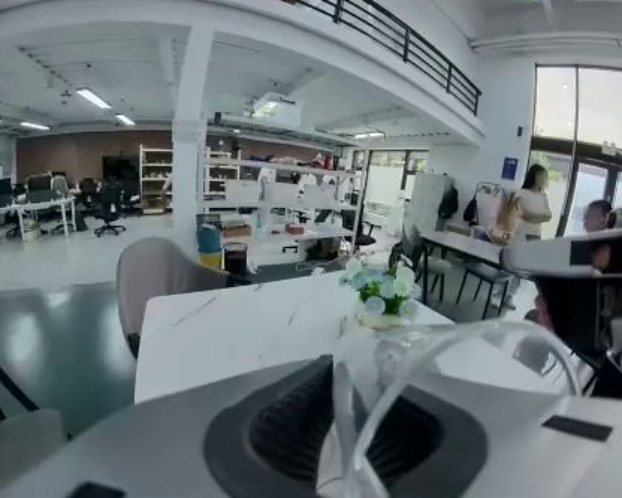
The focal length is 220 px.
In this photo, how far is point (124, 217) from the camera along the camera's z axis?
4.44m

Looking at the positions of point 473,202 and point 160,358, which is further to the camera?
point 473,202

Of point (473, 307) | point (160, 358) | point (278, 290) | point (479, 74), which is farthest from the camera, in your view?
point (479, 74)

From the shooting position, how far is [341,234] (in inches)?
115.93

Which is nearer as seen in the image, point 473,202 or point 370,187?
point 473,202

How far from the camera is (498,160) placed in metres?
3.42

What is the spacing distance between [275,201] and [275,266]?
751mm

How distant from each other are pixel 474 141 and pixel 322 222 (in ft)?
11.56

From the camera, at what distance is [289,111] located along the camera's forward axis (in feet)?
7.07

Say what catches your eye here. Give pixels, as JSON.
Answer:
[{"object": "cup", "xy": [396, 356]}]

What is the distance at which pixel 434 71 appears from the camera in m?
2.79

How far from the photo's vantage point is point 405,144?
4830 mm

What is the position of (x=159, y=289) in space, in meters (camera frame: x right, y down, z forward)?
(-0.577, 0.153, 0.777)

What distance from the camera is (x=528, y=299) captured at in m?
2.03

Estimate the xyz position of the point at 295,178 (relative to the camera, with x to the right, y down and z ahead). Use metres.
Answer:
(-0.199, -0.854, 2.673)

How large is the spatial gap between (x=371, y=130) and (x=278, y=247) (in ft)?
10.97

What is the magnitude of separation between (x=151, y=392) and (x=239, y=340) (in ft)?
0.62

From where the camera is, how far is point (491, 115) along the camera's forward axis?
336.8cm
